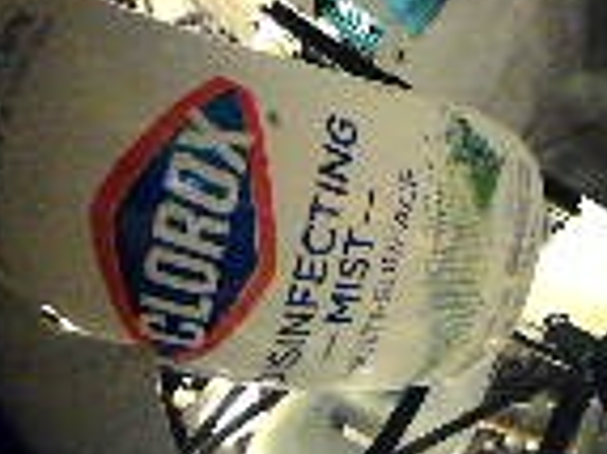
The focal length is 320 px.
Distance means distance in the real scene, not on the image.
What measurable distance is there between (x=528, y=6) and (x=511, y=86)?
6.6 centimetres

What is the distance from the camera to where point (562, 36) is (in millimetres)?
125

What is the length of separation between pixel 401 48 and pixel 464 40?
2.60 inches

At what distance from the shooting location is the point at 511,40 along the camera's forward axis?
0.511 ft

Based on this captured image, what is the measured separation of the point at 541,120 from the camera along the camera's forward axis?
0.181 m

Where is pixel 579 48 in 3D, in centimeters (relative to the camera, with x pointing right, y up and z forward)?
(16.2, 10.2, 12.2)

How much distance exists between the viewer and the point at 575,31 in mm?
117

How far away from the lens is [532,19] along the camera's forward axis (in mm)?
133

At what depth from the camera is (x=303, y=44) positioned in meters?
0.449

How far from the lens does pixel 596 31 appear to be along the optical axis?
0.346 feet

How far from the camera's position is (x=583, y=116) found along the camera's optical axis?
5.96 inches

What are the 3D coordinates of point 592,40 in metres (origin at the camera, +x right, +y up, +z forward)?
(0.164, 0.103, 0.111)

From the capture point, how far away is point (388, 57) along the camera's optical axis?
0.256 m

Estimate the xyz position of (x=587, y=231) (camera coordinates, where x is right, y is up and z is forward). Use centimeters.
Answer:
(118.2, -13.1, 107.0)
